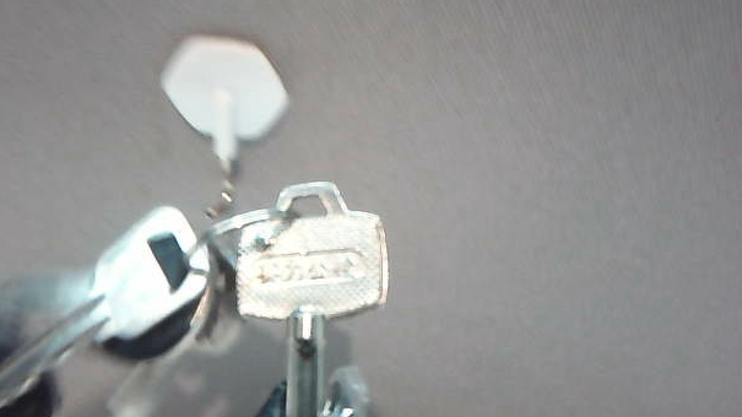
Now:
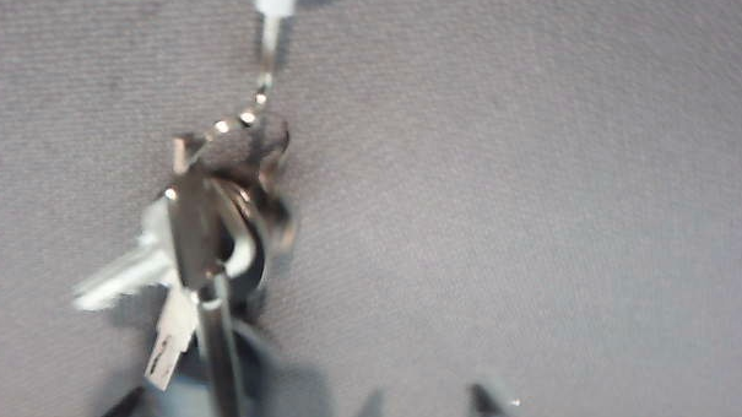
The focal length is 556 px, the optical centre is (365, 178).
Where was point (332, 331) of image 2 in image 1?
hidden
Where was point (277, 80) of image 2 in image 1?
[237, 183]
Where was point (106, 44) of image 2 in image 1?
[139, 169]
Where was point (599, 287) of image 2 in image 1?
[483, 299]
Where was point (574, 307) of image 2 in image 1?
[471, 313]
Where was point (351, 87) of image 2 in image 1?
[281, 184]
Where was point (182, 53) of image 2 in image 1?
[181, 171]
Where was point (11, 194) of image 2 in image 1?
[92, 250]
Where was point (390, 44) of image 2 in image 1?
[298, 161]
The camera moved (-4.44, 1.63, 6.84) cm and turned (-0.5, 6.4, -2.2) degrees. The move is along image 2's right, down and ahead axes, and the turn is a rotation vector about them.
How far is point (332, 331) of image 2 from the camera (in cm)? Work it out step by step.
Same point in image 1: hidden, so can't triangulate
Depth by eye ≈ 16.1 cm
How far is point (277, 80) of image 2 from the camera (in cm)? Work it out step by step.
Same point in image 1: (237, 183)
Lens distortion: small
Corrected for the turn = (237, 183) rotated by (0.5, -6.4, 2.2) degrees = (170, 172)
Shift in x = 170 - 277 = -107 px
Pixels from centre = 170 - 365 = -195 px
Depth = (focal length * move right - pixels from centre * move ahead) / shift = (556 * (-4.44) - (-195) * 6.84) / (-107) = (-2468.64 - (-1333.8)) / (-107) = -1134.84 / (-107) = 10.6 cm
